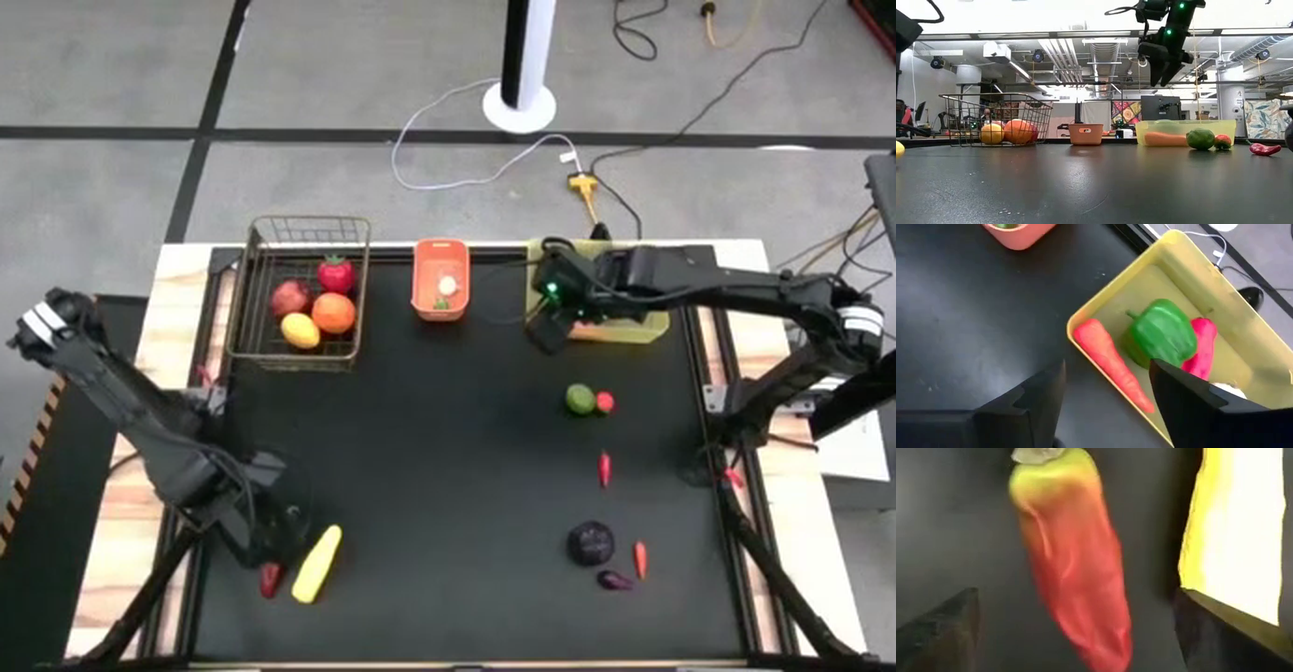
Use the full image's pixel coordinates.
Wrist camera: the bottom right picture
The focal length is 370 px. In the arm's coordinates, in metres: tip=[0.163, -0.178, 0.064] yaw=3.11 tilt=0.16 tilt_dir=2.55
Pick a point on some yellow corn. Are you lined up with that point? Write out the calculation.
Yellow corn: at (1236, 518)
Where the gripper would land: (1056, 542)
Gap right in the image: about 0.075 m
Gap up in the image: about 0.006 m
Image right, in the arm's axes = (cos(yaw), sin(yaw)) = (cos(3.11), sin(3.11)) = (-1.000, 0.032)
Image up, in the arm's axes = (-sin(yaw), cos(yaw)) = (-0.032, -1.000)
Move = gap right * image right + gap up * image up = 0.075 * (-1.000, 0.032) + 0.006 * (-0.032, -1.000) = (-0.075, -0.004) m
Goal = tip + move = (0.163, -0.178) + (-0.075, -0.004) = (0.088, -0.182) m
Distance to move = sqrt((-0.075)^2 + (-0.004)^2) = 0.075 m
Lined up (within 0.02 m)? 0.075 >= 0.02, so no
